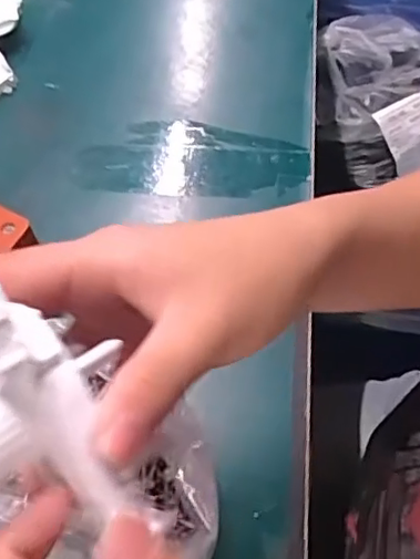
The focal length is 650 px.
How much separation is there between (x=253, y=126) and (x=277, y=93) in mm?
37

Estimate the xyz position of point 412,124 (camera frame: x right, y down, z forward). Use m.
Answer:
(0.186, -0.143, 0.585)

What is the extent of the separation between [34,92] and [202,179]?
0.539ft

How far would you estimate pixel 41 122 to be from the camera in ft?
1.64

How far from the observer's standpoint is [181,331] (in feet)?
0.67

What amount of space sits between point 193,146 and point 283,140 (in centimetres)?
6.7

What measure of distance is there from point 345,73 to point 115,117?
0.766 ft

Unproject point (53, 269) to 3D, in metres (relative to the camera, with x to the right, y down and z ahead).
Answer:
(-0.051, -0.004, 0.213)

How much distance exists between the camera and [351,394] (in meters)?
0.61

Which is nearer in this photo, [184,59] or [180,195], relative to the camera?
[180,195]

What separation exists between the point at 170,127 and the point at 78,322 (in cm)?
27.7

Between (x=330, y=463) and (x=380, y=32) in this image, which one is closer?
(x=330, y=463)

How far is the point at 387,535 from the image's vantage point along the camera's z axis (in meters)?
0.34

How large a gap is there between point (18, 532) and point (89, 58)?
1.367 feet

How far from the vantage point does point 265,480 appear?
0.36m

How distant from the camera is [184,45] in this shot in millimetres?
527

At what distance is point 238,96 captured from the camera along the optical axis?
0.50m

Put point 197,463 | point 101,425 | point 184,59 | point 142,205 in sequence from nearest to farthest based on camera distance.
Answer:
point 101,425 < point 197,463 < point 142,205 < point 184,59

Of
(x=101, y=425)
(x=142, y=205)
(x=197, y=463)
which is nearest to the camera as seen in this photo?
(x=101, y=425)

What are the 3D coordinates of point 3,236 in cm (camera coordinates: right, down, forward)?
(-11.6, -2.5, 36.4)

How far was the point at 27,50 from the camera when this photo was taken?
1.734ft

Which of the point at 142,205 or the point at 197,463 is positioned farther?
the point at 142,205

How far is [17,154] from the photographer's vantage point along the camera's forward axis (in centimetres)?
48.3
